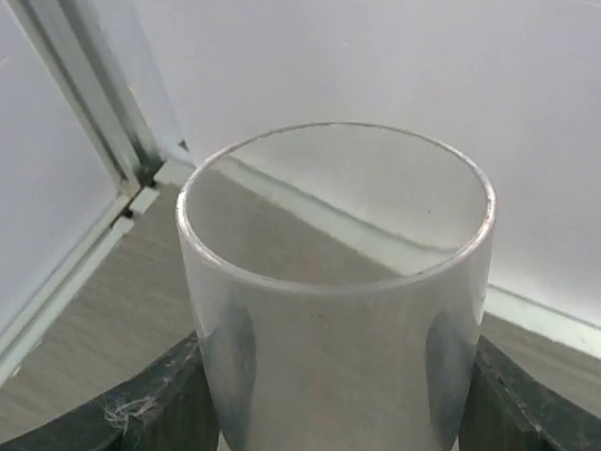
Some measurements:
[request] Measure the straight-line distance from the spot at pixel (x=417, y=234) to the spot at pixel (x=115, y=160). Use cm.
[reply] 36
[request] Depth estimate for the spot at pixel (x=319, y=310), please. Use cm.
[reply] 9
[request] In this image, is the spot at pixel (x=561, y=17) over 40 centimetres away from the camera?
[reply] No
